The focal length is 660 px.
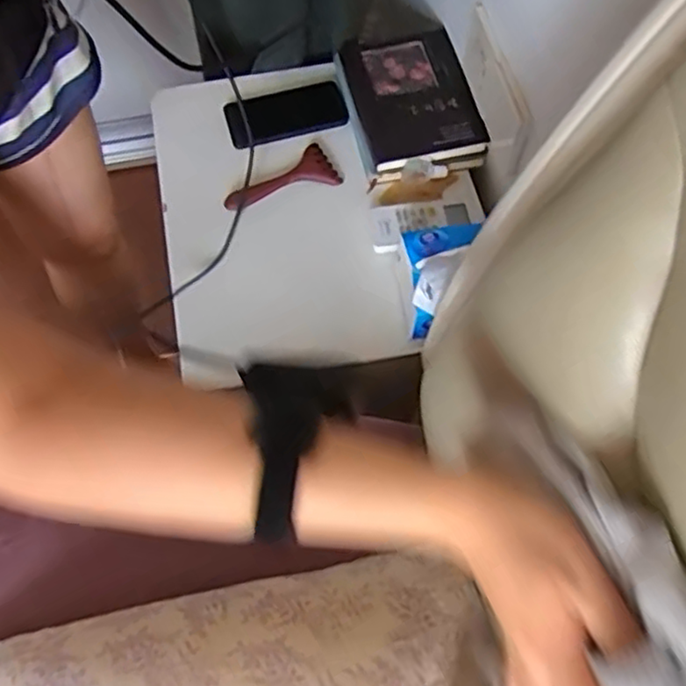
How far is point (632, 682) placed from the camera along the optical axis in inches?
10.73

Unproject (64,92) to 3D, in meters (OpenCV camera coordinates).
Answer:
(-0.270, -0.243, 0.642)

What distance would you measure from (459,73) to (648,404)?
648mm

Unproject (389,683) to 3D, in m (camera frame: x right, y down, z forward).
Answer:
(0.030, 0.217, 0.422)

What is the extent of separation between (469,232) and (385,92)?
26.9 centimetres

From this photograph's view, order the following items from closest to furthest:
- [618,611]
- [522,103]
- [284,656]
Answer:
1. [618,611]
2. [284,656]
3. [522,103]

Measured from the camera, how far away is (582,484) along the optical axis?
323mm

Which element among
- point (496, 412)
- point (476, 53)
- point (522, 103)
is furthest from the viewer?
point (476, 53)

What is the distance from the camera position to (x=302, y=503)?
32.3cm

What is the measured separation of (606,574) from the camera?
0.30m

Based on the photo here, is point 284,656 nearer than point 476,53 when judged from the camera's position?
Yes

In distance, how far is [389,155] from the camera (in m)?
0.80

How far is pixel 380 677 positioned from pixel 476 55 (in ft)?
2.12

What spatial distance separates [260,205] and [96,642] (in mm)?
659

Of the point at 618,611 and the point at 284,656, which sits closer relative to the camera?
the point at 618,611

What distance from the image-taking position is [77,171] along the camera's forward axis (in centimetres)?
72.3

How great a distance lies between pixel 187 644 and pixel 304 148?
0.59 m

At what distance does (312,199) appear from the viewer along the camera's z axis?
37.50 inches

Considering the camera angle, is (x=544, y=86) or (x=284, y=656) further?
(x=544, y=86)

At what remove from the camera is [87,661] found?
456 millimetres

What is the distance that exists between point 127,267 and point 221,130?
0.794 feet

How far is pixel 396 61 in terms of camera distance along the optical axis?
857mm

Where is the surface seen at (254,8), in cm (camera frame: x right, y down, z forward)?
(-11.2, -42.5, 84.2)
